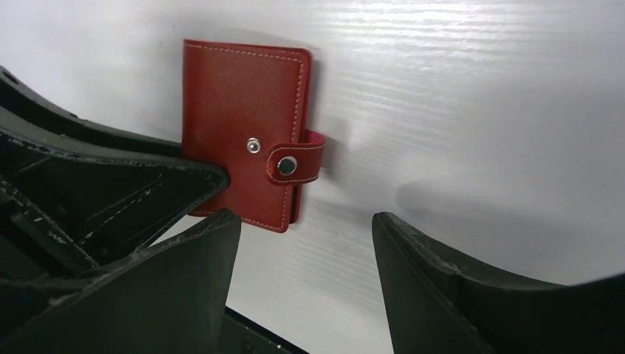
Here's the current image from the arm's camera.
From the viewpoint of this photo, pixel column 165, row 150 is 19.9 centimeters away.
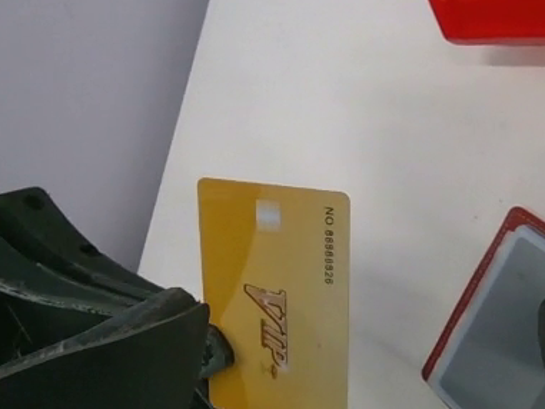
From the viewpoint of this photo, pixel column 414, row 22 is 38.6 centimeters away.
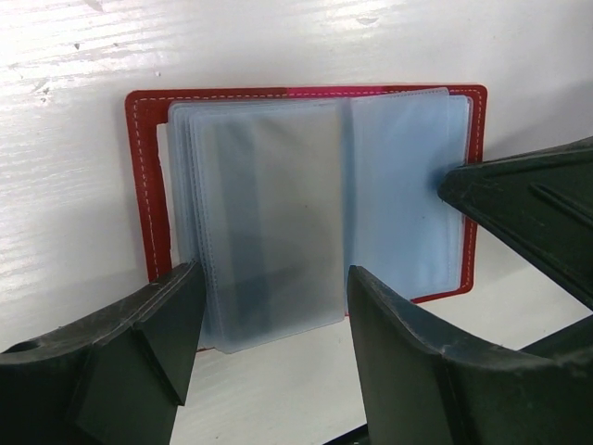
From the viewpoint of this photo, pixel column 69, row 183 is 13.4 centimeters away.
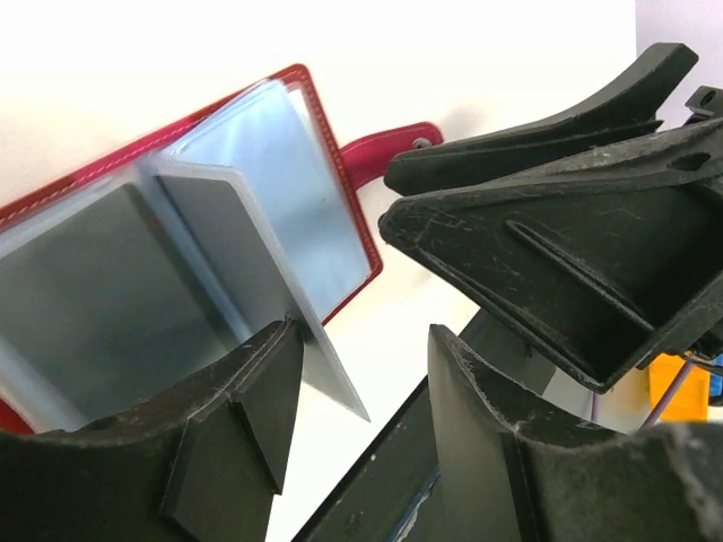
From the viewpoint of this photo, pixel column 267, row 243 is 12.5 centimeters away.
